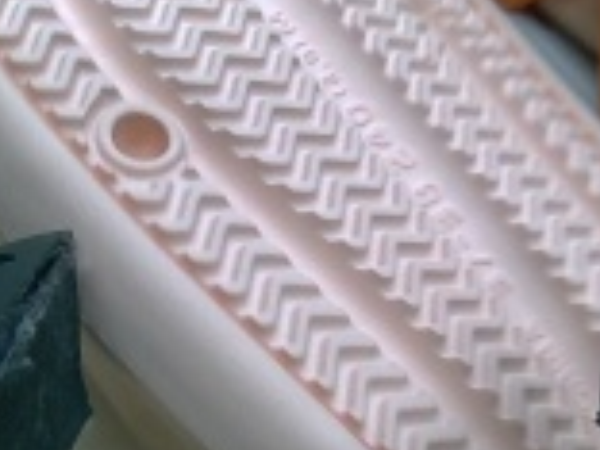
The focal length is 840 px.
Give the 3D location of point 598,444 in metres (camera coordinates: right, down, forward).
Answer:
(0.034, 0.025, 0.096)

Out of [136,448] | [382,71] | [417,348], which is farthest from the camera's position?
[136,448]

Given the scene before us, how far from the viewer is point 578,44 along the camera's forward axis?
32.5cm

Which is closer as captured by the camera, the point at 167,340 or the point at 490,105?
the point at 167,340

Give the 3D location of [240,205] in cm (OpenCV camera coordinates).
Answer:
(-0.8, -0.3, 11.4)

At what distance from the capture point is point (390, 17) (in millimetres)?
143

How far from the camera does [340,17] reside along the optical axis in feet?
0.46

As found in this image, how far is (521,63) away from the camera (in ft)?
0.50

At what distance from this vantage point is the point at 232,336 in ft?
0.34

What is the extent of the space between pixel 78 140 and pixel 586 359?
2.89 inches

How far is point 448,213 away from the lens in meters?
0.13

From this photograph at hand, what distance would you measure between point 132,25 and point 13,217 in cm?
3.5

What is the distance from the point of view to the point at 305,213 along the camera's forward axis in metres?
0.12

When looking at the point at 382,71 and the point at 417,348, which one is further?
the point at 382,71

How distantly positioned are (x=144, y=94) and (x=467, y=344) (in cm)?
5.7

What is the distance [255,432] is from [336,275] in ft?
0.08

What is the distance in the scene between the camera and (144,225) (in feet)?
0.35

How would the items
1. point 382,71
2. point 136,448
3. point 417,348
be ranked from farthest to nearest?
point 136,448 → point 382,71 → point 417,348

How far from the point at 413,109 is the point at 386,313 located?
0.123 ft

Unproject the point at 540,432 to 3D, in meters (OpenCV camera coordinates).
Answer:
(0.027, 0.024, 0.095)

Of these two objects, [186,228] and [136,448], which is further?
[136,448]

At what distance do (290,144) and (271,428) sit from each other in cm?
4.1

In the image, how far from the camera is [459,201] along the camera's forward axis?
130 mm
